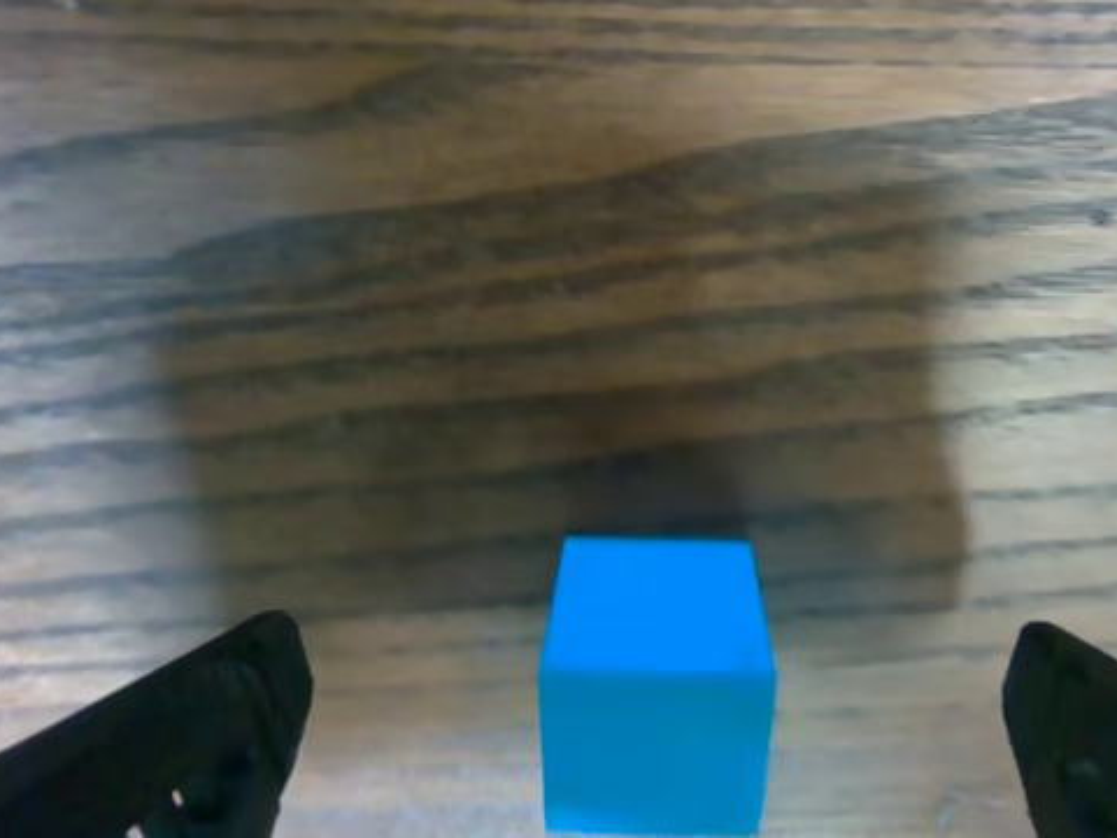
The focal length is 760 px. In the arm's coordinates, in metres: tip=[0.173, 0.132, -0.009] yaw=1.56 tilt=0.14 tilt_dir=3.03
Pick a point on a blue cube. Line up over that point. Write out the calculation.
Blue cube: at (657, 683)
Spot straight below the gripper: (654, 660)
Offset right in the image ~ 0.001 m
Offset up in the image ~ 0.009 m (measured parallel to the ground, though from here the point appears below the landing spot)
Image right, in the arm's axes = (cos(yaw), sin(yaw)) = (cos(1.56), sin(1.56)) = (0.011, 1.000)
Image up, in the arm's axes = (-sin(yaw), cos(yaw)) = (-1.000, 0.011)
Move = offset right * image right + offset up * image up = 0.001 * (0.011, 1.000) + 0.009 * (-1.000, 0.011) = (-0.009, 0.001) m
New position = tip + move = (0.173, 0.132) + (-0.009, 0.001) = (0.164, 0.133) m
Length of the move = sqrt((-0.009)**2 + 0.001**2) = 0.009 m
Already lined up (within 0.02 m)? 0.009 < 0.02, so yes
